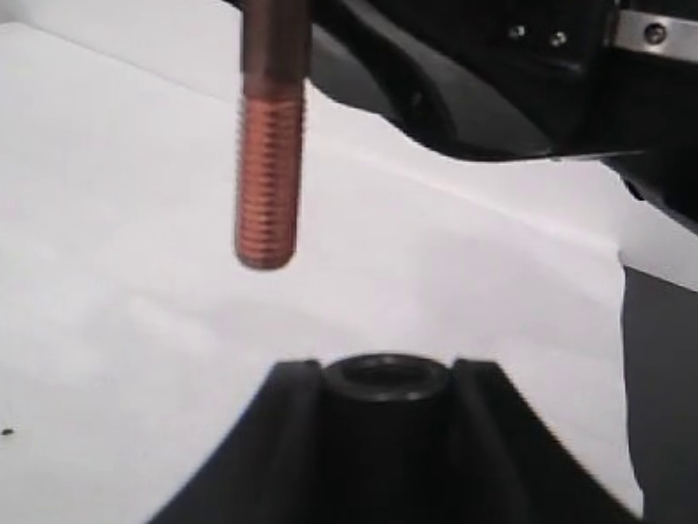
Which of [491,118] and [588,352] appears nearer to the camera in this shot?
[491,118]

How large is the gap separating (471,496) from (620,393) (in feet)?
1.379

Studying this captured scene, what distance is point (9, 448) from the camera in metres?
0.316

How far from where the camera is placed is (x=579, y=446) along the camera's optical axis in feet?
1.400

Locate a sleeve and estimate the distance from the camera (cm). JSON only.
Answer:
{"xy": [382, 507], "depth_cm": 10.0}

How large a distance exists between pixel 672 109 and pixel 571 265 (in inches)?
20.25

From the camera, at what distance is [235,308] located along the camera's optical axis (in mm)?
452

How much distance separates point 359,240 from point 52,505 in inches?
12.52

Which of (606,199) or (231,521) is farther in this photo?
(606,199)

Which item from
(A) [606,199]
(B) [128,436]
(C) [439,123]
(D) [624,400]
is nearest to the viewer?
(C) [439,123]

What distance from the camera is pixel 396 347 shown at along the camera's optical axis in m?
0.462

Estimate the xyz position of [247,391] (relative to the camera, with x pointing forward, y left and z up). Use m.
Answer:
(0.388, 0.044, -0.056)

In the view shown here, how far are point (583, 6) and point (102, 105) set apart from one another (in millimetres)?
592

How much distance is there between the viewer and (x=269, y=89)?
114 mm

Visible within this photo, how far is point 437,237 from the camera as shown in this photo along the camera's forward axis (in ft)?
2.068

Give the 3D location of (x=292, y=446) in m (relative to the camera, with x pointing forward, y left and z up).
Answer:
(0.093, 0.006, -0.019)

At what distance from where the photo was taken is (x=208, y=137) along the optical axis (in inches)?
27.04

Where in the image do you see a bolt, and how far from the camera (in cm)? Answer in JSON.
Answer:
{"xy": [270, 64], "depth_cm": 11.3}

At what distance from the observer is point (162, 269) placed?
46.9 cm
